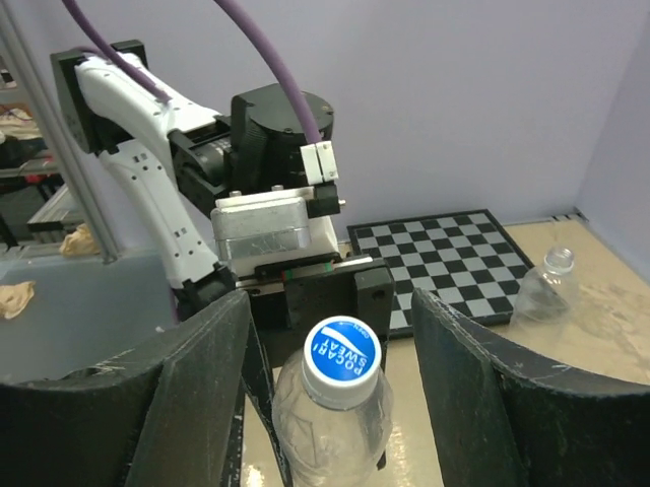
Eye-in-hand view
1. How far do I shift left or right to line up with the bottle located at 549,291? Roughly is fine.
26 cm to the right
2. How much further along its pointing direction must the tool tip go to reach the level of the bottle located at 549,291? Roughly is fine.
18 cm
